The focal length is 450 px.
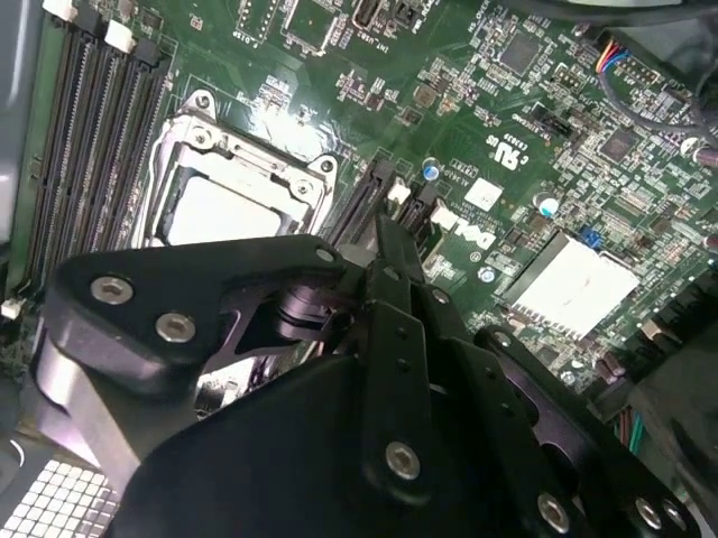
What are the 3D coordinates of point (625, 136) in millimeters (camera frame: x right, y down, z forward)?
(111, -54, 182)

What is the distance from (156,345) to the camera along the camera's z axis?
68 mm

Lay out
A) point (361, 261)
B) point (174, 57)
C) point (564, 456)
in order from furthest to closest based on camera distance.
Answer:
1. point (174, 57)
2. point (361, 261)
3. point (564, 456)

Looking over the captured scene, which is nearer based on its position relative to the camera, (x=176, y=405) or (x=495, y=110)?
(x=176, y=405)

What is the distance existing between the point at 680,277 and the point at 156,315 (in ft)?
0.785

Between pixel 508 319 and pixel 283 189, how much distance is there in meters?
0.132

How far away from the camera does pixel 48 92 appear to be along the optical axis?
0.577ft

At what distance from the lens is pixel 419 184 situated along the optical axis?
191 mm

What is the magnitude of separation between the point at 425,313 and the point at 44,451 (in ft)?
0.800

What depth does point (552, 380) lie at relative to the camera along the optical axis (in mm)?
116

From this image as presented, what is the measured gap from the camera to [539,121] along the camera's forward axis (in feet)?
0.589

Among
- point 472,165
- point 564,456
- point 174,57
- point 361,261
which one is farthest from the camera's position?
point 472,165

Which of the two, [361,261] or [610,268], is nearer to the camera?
[361,261]

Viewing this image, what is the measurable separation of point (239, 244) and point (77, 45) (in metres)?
0.125

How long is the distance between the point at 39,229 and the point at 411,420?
0.213 meters

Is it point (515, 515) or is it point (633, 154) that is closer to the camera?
point (515, 515)

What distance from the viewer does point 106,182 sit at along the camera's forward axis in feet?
0.642

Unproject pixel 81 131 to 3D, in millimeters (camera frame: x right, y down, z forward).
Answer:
(-115, -56, 183)

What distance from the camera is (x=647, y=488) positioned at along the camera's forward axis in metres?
0.089

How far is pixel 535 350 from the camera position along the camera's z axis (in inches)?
9.53

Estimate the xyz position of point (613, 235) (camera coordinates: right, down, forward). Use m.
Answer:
(0.119, -0.014, 0.205)

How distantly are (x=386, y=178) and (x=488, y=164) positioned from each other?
48mm

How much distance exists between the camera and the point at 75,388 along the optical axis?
0.232 feet
